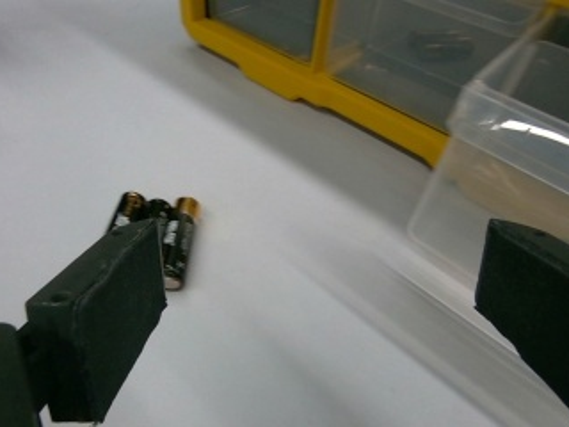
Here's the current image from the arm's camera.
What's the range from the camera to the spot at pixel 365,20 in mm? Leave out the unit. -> 234
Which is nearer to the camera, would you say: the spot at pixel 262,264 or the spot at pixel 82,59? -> spot at pixel 262,264
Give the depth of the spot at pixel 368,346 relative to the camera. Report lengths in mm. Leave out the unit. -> 167
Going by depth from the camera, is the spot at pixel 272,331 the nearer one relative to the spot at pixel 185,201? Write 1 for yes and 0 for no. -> 1
